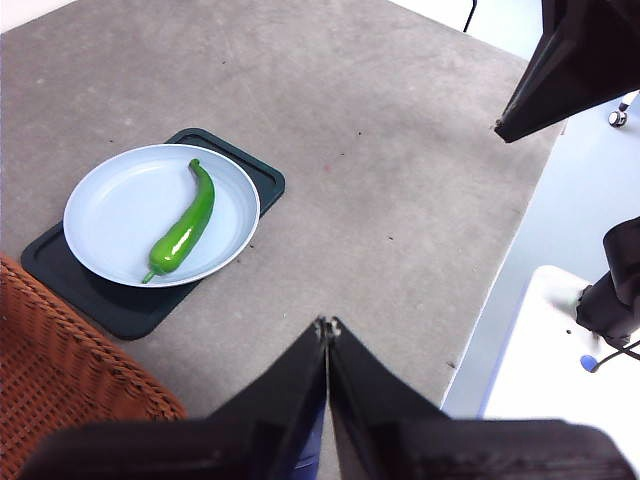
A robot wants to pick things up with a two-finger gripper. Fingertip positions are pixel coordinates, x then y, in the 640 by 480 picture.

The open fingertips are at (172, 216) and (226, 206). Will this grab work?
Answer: Yes

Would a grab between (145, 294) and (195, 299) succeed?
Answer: No

